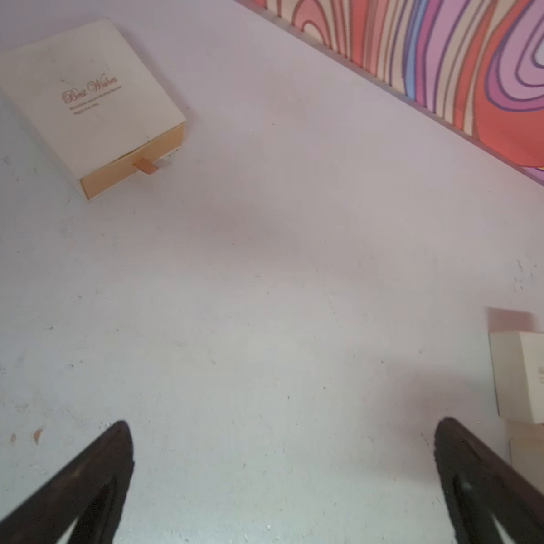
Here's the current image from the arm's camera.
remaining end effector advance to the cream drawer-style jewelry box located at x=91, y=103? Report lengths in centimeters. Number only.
17.4

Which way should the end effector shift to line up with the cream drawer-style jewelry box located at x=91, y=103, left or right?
left

